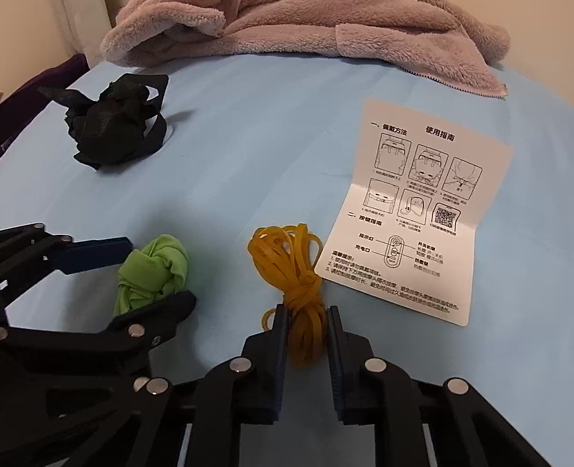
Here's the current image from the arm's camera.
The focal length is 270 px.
Pick the nearer of point (251, 252) and point (336, 44).
Answer:
point (251, 252)
Tell me whether point (173, 213) is closer to the camera than point (97, 251).
Answer:
no
So is point (204, 335) further from the camera than 3 in, would you say?
Answer:
yes
